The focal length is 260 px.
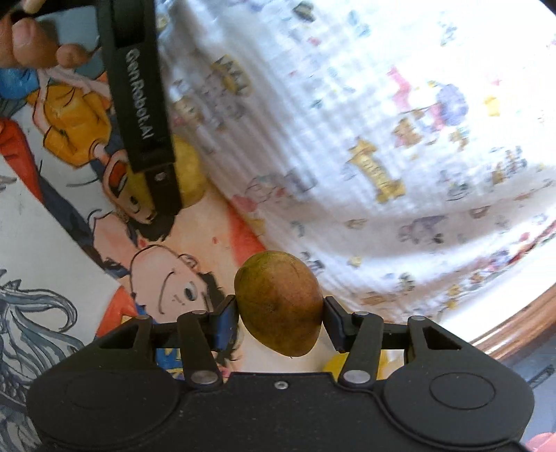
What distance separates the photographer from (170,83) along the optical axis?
15.6 cm

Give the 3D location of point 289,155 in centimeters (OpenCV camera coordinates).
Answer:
(0.7, -6.6, 19.8)

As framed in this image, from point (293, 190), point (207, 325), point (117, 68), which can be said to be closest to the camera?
point (117, 68)

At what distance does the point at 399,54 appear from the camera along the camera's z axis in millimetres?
144

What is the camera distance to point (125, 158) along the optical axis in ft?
0.557

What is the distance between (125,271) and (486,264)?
1.467ft

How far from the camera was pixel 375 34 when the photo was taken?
136 millimetres

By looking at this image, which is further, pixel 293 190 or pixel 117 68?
pixel 293 190

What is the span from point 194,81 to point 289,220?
0.152m

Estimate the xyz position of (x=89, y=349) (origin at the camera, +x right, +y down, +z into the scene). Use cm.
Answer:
(-5.6, 3.2, 5.6)

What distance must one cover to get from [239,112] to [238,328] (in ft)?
0.602

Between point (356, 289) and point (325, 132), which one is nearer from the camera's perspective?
point (325, 132)

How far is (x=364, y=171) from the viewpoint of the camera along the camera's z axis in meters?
0.206

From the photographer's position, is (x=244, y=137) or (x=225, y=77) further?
(x=244, y=137)

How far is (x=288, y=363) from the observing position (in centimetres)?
28.7

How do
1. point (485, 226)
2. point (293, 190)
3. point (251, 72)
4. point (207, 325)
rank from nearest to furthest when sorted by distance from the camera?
point (207, 325) < point (251, 72) < point (293, 190) < point (485, 226)

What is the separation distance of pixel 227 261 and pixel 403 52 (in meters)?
0.250

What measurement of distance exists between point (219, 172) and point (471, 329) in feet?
1.787

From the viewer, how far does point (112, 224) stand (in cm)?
14.0

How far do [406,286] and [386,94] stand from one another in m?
0.238

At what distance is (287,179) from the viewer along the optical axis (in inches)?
8.33

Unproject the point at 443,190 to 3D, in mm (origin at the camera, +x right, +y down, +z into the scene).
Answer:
(160, -49, 216)

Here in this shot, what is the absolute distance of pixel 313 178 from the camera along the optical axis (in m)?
0.210
